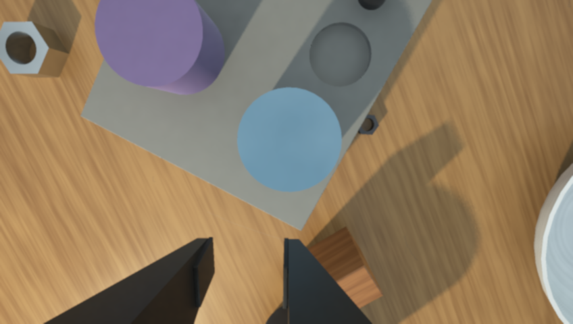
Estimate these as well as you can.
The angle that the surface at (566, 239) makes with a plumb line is 87 degrees.
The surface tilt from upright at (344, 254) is 0 degrees.
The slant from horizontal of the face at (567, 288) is 38 degrees.
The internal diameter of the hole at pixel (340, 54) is 0.039 m.
